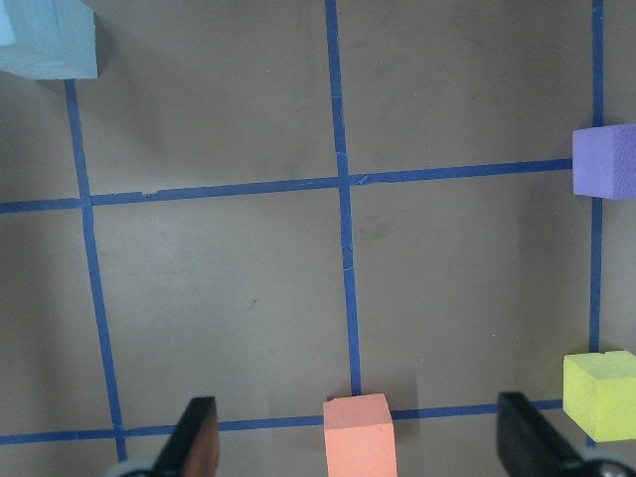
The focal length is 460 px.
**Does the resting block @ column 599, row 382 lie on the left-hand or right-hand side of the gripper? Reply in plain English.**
Relative to the end effector, the resting block @ column 599, row 382 falls on the right.

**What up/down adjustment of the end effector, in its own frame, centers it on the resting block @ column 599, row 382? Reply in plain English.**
In the gripper's frame, the vertical correction needed to align with the resting block @ column 599, row 382 is 9.4 cm down.

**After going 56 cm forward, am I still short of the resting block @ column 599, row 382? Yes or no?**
No

